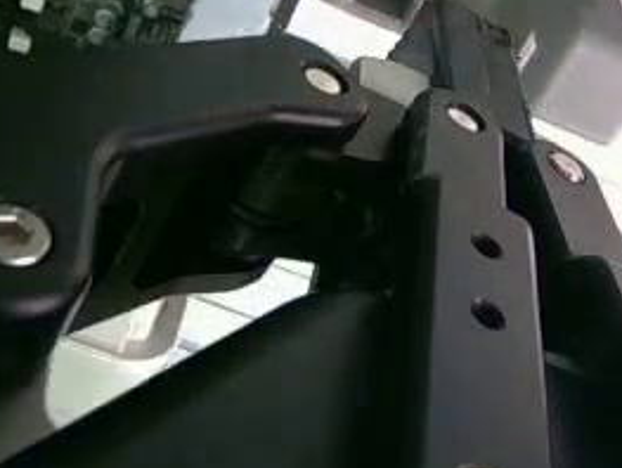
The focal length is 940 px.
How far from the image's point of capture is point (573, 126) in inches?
9.39

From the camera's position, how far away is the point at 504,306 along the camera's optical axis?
8.6 centimetres

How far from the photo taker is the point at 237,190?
10.7 centimetres

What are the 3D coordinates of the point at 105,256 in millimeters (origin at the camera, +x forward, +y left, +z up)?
(98, 21, -2)

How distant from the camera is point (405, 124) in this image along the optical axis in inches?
4.61

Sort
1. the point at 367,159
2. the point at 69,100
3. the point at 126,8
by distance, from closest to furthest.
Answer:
the point at 69,100 < the point at 367,159 < the point at 126,8

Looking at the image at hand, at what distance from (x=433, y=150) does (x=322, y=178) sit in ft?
0.044

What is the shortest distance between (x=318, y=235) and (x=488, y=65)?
0.049m

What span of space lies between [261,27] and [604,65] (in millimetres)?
87

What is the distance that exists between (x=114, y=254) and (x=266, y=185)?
0.061ft

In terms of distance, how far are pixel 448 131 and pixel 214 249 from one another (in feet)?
0.102

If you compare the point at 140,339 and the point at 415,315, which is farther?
the point at 140,339

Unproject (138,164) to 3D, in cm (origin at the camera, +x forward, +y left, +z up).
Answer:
(9.1, 1.6, 0.7)

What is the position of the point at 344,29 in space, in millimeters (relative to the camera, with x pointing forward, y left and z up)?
(386, -14, 86)

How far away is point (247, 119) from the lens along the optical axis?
0.100 metres

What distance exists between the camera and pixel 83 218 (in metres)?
0.078

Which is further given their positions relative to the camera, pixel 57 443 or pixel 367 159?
pixel 367 159

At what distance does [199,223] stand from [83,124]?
2.4cm

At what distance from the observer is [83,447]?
67 millimetres

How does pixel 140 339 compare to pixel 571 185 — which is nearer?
pixel 571 185

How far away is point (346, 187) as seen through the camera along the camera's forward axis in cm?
11.1

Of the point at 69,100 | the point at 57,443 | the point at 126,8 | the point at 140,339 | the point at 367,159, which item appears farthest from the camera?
the point at 126,8

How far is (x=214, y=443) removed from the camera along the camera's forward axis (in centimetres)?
7.1
